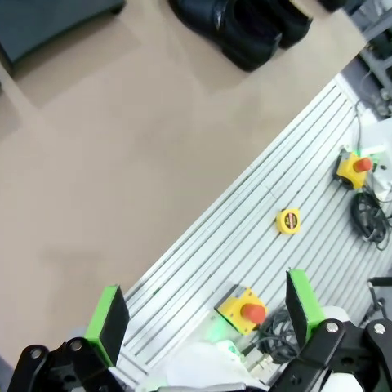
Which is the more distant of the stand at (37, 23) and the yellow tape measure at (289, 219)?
It would be the yellow tape measure.
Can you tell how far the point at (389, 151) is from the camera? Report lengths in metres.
It's roughly 0.729 metres from the lens.
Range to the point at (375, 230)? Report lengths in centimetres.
Looks like 75.4 centimetres.
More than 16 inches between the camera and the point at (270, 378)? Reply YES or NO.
YES
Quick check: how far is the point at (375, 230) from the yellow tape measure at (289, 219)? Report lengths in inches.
I'd say 12.7 inches.
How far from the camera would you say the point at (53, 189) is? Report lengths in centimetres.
It's roughly 39.2 centimetres from the lens.
